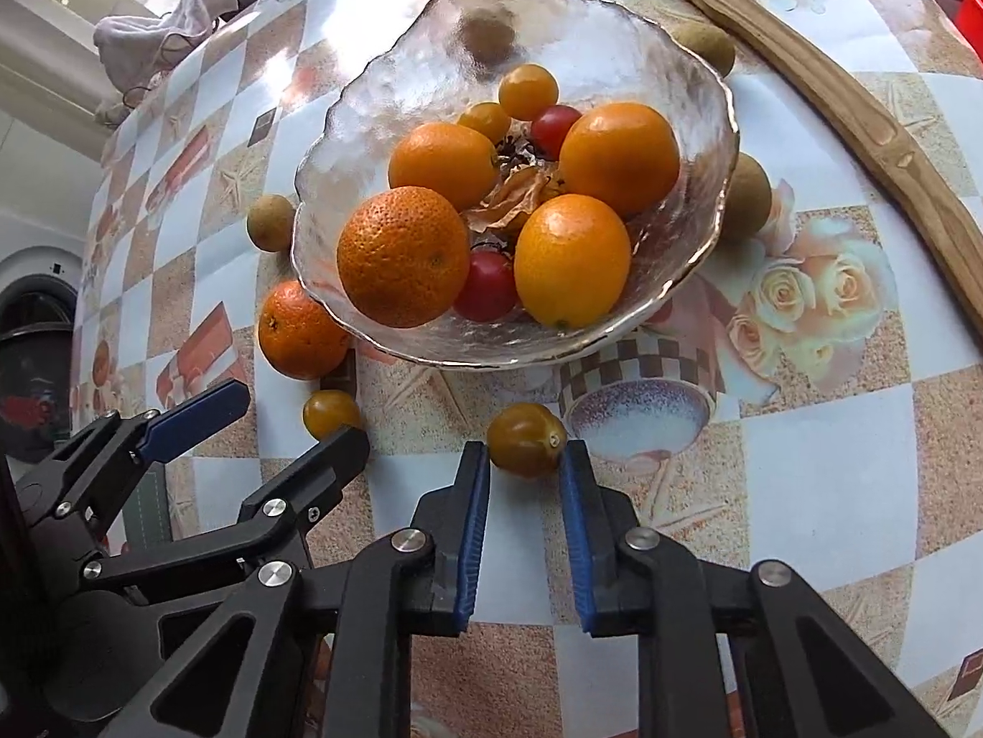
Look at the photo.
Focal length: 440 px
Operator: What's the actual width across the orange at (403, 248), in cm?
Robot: 3.4 cm.
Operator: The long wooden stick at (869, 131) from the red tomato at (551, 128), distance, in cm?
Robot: 11.7 cm.
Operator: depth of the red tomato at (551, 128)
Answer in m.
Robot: 0.129 m.
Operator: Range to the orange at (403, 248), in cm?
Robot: 9.9 cm.
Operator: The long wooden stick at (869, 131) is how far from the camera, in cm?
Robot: 10.6 cm.
